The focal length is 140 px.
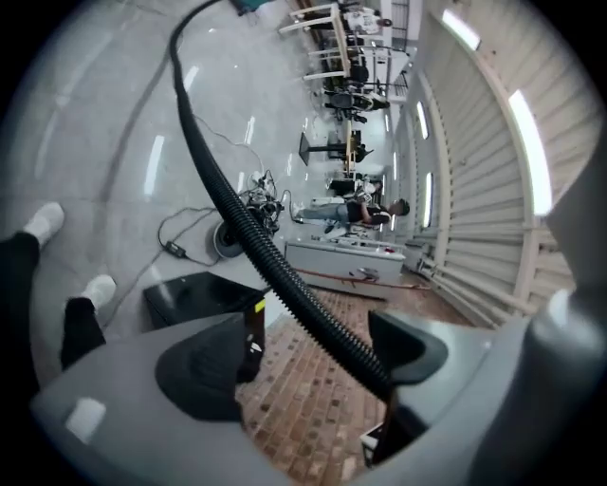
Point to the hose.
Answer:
(255, 237)

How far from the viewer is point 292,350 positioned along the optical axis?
808mm

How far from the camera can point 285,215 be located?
1.738m

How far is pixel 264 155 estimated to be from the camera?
3.881ft

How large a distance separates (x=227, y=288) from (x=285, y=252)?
48.16 inches

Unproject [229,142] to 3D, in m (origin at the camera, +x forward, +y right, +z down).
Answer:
(0.809, -0.536, -0.698)

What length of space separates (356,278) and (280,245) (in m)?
0.950

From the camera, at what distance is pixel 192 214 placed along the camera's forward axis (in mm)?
679

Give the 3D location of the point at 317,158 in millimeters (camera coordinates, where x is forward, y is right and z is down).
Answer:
(2679, 214, -1739)

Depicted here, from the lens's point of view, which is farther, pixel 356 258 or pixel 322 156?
pixel 322 156

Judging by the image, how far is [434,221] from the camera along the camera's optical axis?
264.6 centimetres

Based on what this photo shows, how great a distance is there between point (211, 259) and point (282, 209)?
0.948 m

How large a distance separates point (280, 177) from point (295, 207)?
1.879 ft

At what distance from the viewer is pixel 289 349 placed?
81.2cm

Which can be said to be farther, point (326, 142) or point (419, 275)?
point (326, 142)

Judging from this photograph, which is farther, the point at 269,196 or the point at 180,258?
the point at 269,196

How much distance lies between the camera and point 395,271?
1500 mm

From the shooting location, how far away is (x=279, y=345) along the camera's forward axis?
841 millimetres
